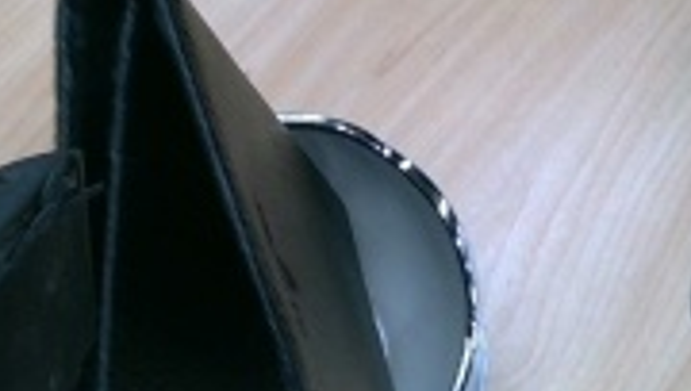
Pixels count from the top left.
**Between the spot at <508, 44> and the spot at <677, 155>, how far is it?
[a] 0.053 m
[b] 0.158 m
[c] 0.092 m**
[c] 0.092 m

**Is the spot at <508, 44> nearer the camera than the spot at <666, 308> is?
[a] No
[b] Yes**
[a] No

**depth from camera for the spot at <669, 55>
[a] 0.821 m
[b] 3.670 m
[c] 0.388 m
[d] 1.736 m**
[c] 0.388 m

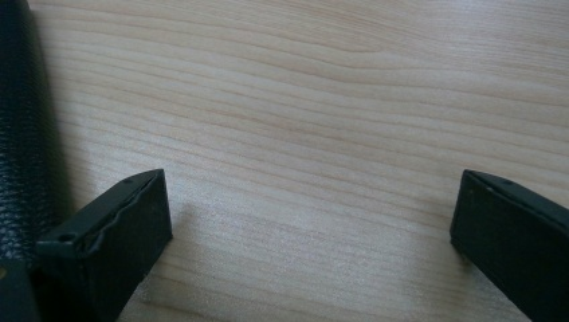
**Between the spot at <256, 175> and the spot at <35, 228>, how far is it?
[a] 0.066 m
[b] 0.043 m**
[a] 0.066 m

**depth from camera for the spot at <256, 175>
[a] 0.782 m
[b] 0.105 m
[c] 0.400 m
[d] 0.205 m**
[b] 0.105 m

